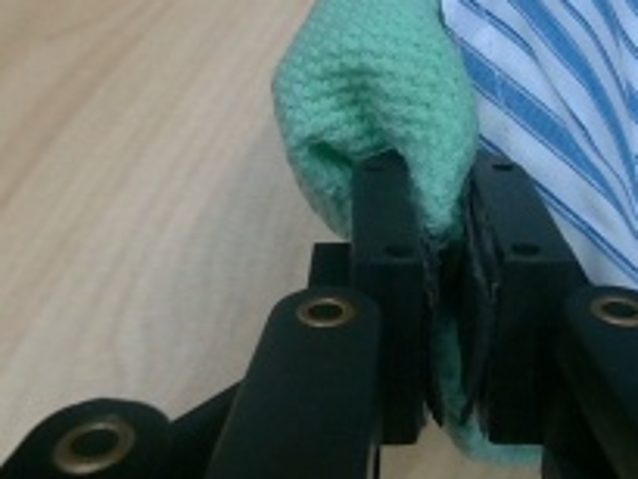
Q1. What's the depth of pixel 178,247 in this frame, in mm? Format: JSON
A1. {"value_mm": 174}

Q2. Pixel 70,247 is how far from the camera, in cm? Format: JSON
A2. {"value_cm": 17.8}

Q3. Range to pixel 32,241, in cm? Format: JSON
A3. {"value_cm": 18.0}

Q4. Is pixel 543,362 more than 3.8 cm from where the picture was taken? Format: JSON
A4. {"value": true}

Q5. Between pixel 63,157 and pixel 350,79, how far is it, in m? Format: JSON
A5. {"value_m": 0.119}

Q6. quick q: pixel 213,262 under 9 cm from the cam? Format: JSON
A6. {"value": false}

